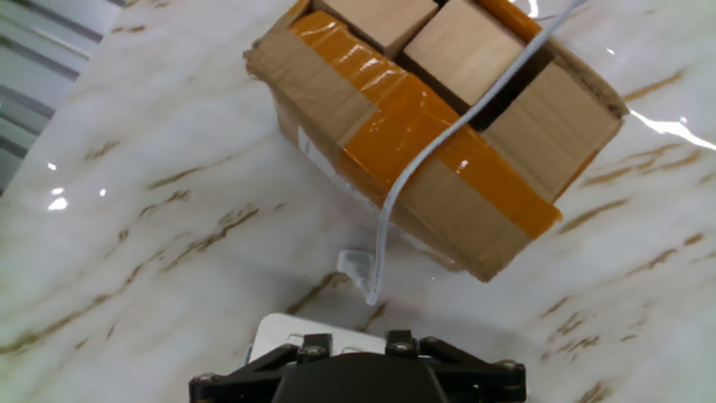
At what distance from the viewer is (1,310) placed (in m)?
0.410

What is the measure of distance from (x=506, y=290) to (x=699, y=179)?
20.9 centimetres

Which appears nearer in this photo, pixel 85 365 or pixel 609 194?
pixel 85 365

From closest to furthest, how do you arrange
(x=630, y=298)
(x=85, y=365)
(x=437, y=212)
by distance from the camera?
(x=437, y=212) → (x=85, y=365) → (x=630, y=298)

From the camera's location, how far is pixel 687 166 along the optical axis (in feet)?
1.512

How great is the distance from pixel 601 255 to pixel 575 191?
59 mm

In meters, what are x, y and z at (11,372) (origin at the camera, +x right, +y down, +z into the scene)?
(-0.279, 0.130, 0.400)

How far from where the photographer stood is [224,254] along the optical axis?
1.401 feet

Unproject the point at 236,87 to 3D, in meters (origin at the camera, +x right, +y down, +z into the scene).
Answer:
(-0.114, -0.109, 0.458)

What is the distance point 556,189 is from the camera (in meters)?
0.301

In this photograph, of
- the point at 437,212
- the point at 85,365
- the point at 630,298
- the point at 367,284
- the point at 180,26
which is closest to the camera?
the point at 437,212

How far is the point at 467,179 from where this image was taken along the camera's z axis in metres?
0.291

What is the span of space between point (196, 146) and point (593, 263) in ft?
1.183

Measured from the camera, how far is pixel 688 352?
42.5cm

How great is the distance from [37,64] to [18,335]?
237mm

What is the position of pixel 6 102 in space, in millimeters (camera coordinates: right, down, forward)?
(-315, -94, 447)

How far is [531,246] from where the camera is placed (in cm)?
43.9

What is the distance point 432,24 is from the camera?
342 millimetres

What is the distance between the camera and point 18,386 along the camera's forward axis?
39.8 centimetres

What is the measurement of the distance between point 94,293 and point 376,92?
0.949 feet

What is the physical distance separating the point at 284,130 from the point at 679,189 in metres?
0.356

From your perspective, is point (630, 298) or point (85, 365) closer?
point (85, 365)

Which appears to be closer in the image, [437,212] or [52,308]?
[437,212]
